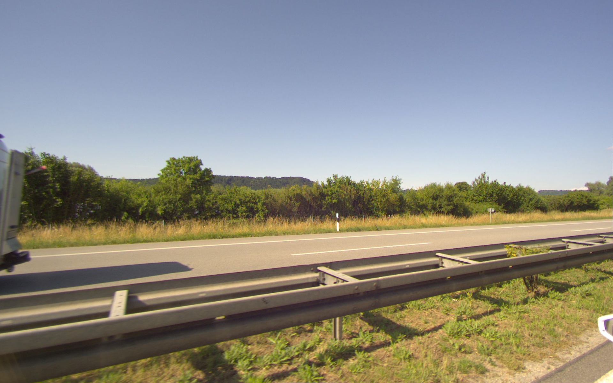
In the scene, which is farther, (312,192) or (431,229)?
(312,192)

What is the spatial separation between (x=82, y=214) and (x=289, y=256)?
4619mm

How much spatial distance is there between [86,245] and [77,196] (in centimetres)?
83

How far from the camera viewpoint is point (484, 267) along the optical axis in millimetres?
4136

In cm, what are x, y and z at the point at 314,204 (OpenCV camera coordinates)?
(55, 93, 2949)

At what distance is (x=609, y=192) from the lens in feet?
233

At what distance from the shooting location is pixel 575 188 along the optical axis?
55.0 meters

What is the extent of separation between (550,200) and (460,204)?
28.3m

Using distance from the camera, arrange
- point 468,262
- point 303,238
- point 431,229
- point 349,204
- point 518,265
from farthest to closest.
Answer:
point 349,204 → point 431,229 → point 303,238 → point 518,265 → point 468,262

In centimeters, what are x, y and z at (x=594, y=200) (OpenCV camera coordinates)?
(5193, 116, 5713)

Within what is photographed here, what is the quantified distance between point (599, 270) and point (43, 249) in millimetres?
10375

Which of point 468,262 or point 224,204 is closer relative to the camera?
point 468,262

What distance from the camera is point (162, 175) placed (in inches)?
257

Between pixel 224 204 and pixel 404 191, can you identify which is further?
pixel 404 191

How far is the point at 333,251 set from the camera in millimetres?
8916

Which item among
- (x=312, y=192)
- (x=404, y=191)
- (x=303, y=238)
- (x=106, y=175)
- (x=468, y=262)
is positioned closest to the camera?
(x=468, y=262)

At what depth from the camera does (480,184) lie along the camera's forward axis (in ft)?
142

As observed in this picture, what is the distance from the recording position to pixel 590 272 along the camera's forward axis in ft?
20.3

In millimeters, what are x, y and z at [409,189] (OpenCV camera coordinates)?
(11767, -530, 36762)

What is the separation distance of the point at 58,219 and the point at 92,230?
20.1 inches

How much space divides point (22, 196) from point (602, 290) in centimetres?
924

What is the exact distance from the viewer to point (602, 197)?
208 ft

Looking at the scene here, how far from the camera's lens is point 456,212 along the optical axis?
1545 inches
